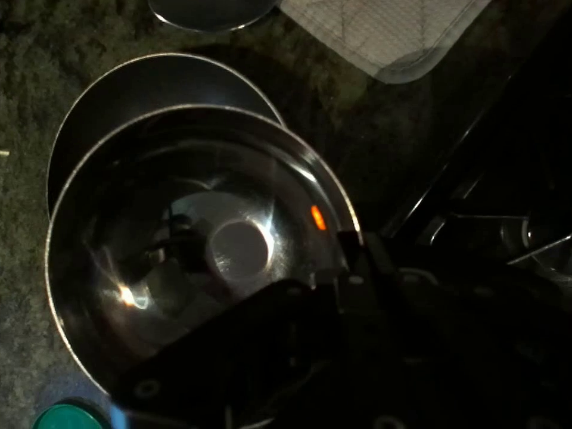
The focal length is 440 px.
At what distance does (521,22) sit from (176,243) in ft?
0.870

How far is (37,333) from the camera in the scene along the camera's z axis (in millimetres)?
385

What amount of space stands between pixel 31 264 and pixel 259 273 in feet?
0.903

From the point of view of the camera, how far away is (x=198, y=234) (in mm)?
214

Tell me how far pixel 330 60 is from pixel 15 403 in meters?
0.406

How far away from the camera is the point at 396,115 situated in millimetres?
313

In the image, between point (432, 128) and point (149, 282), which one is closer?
point (149, 282)

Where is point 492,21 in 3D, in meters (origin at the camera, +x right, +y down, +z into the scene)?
(0.138, -0.129, 0.297)

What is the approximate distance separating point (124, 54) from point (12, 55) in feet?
0.371

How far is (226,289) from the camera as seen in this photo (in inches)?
8.39

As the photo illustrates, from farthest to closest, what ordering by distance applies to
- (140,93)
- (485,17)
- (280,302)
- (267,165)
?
(140,93)
(485,17)
(267,165)
(280,302)

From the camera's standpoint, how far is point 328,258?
0.195 m

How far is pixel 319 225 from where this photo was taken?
0.643 feet

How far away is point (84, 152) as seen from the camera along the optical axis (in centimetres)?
35.6

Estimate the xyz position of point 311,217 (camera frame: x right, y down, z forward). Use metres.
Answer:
(0.011, 0.001, 0.198)

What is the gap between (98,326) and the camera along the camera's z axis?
0.619 feet

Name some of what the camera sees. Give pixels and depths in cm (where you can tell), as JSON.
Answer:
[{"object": "green lid", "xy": [70, 419]}, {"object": "pan", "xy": [172, 80], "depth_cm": 34.3}]

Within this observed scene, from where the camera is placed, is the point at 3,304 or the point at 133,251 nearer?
the point at 133,251
